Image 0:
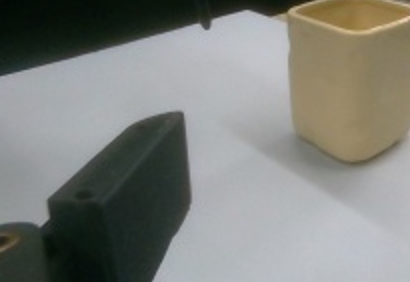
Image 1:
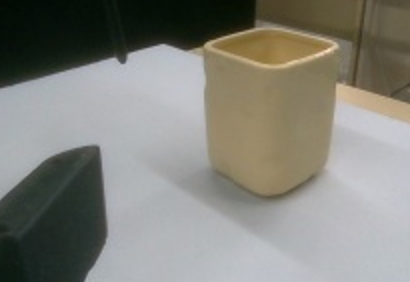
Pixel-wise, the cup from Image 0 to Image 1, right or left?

left

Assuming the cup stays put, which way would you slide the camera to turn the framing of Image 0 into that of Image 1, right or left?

right

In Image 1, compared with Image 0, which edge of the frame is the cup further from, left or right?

right

